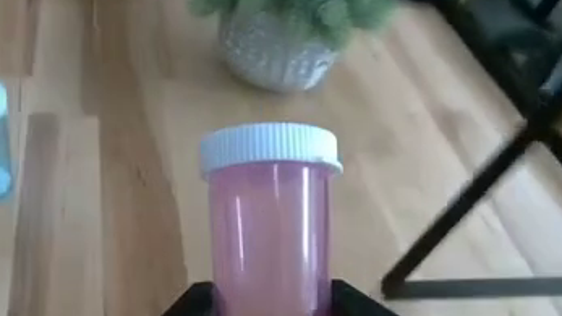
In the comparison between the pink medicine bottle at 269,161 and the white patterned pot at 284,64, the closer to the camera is the pink medicine bottle.
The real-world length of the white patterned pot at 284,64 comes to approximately 8.3 cm.
